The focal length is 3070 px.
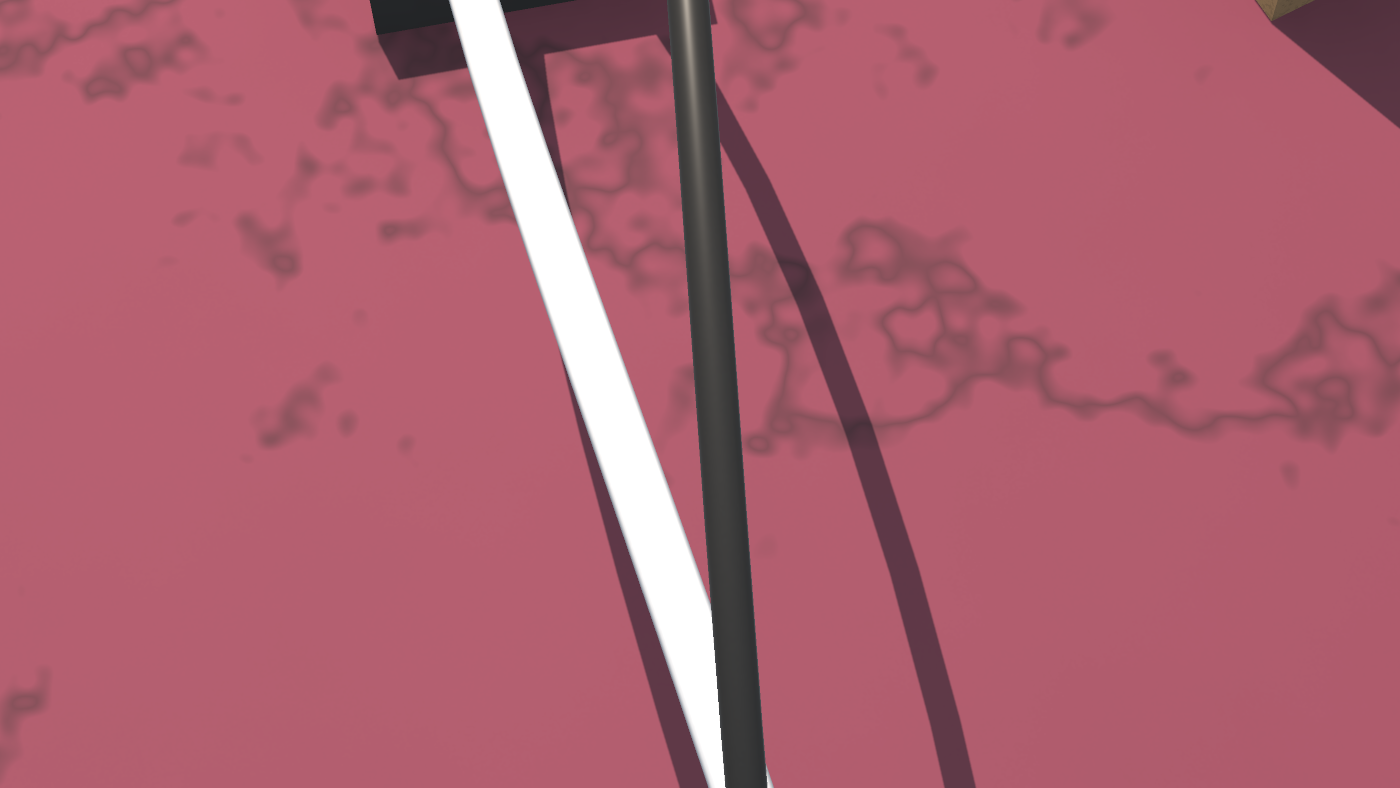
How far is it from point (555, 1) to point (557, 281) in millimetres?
228

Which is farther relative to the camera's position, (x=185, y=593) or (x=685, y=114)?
(x=185, y=593)

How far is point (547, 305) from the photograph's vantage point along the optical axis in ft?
1.452

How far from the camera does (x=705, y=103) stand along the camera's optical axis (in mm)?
352

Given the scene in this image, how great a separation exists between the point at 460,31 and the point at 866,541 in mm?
160

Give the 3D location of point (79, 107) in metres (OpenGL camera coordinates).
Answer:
(-0.132, 0.061, -0.652)

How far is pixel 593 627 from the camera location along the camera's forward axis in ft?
1.973

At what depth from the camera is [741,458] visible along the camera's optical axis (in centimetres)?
35.0

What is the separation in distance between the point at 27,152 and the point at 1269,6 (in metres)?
0.265

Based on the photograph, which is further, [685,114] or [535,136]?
[535,136]

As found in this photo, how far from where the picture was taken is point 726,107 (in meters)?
0.651

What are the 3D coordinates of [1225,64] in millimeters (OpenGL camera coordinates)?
(112, 70, -654)

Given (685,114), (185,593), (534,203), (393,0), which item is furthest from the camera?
(393,0)

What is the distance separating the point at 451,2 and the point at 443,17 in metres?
0.153

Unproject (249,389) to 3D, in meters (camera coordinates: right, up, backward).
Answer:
(-0.092, 0.001, -0.624)

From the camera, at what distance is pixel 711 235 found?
35.0 centimetres

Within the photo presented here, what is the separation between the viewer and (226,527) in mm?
611

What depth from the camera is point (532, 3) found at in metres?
0.658

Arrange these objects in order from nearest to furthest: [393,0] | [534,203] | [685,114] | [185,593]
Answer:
[685,114] < [534,203] < [185,593] < [393,0]

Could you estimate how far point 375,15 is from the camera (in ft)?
2.133

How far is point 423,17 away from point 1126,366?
6.55 inches

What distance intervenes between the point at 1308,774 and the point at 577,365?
219 mm
